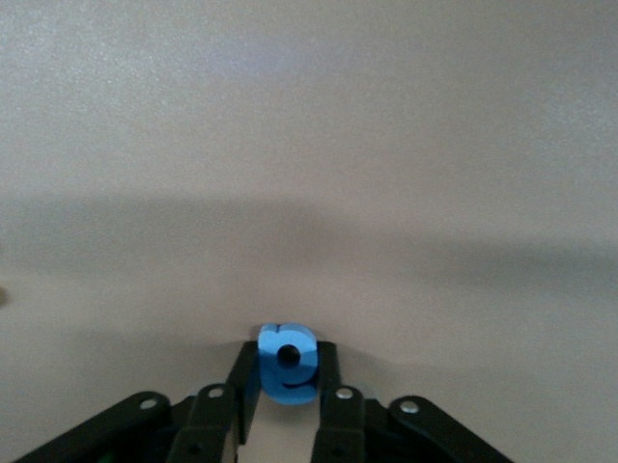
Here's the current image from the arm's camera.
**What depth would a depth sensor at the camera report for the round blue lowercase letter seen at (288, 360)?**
15.3cm

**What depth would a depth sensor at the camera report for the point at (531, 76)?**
13.3cm

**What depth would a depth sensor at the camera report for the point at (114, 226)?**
14.6cm

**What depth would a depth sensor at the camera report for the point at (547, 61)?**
13.2cm

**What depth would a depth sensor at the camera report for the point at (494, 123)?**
13.6cm

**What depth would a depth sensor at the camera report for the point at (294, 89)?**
13.5cm

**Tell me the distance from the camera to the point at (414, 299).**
15.0cm

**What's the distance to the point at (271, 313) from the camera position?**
15.2cm

